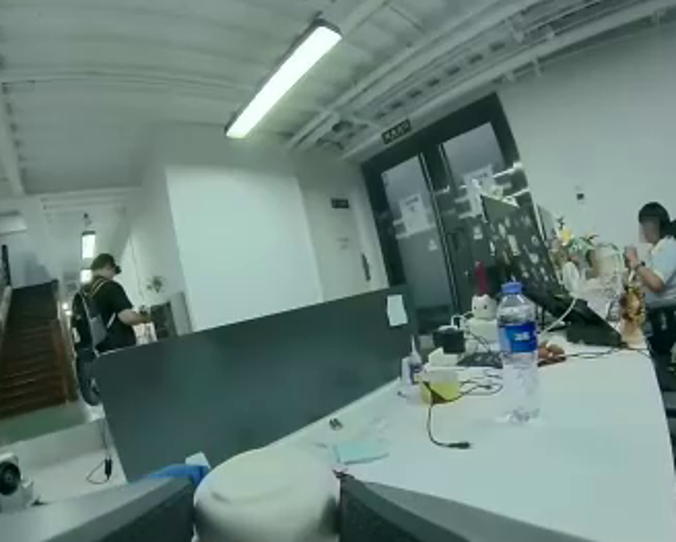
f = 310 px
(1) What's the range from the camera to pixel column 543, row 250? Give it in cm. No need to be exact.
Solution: 85
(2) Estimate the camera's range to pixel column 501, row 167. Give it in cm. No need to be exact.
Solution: 321
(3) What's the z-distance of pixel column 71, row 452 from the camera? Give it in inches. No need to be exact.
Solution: 77
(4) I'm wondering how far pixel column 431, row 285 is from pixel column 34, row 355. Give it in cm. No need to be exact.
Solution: 665
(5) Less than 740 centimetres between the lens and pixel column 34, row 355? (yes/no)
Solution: Yes.
